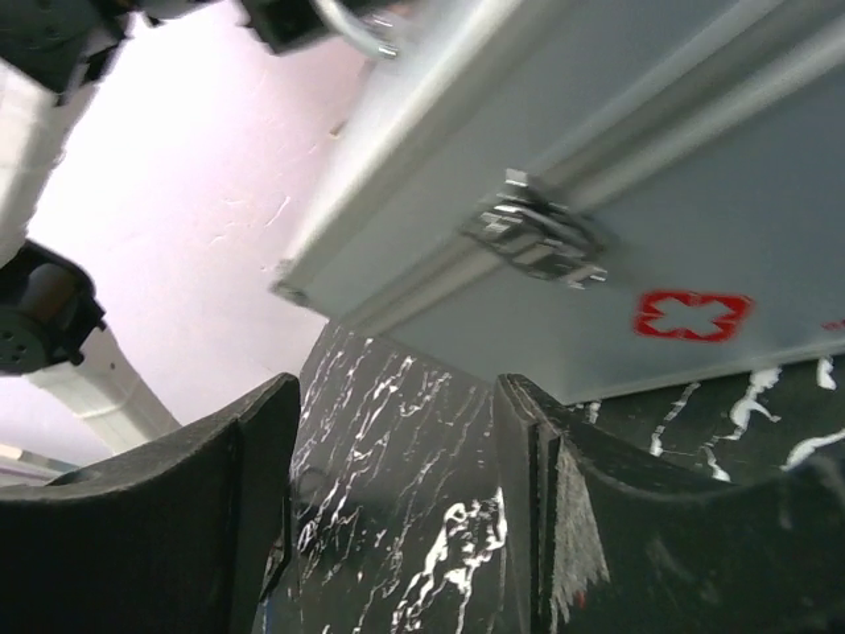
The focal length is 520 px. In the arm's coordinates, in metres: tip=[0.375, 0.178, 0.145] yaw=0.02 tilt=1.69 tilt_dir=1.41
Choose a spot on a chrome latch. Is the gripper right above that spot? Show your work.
Chrome latch: at (532, 231)
Going straight down, the gripper lands at: (677, 514)
Offset right in the image ≈ 0.052 m (measured parallel to the ground, though from here the point appears left of the landing spot)
Offset up in the image ≈ 0.017 m
Image right, in the arm's axes = (cos(yaw), sin(yaw)) = (cos(0.02), sin(0.02)) = (1.000, 0.020)
Image up, in the arm's axes = (-sin(yaw), cos(yaw)) = (-0.020, 1.000)
Move = offset right × image right + offset up × image up = 0.052 × (1.000, 0.020) + 0.017 × (-0.020, 1.000) = (0.052, 0.018) m
Goal = tip + move = (0.375, 0.178) + (0.052, 0.018) = (0.427, 0.196) m
Length of the move = √(0.052² + 0.018²) = 0.055 m
Lined up (within 0.02 m)? 0.055 ≥ 0.02, so no
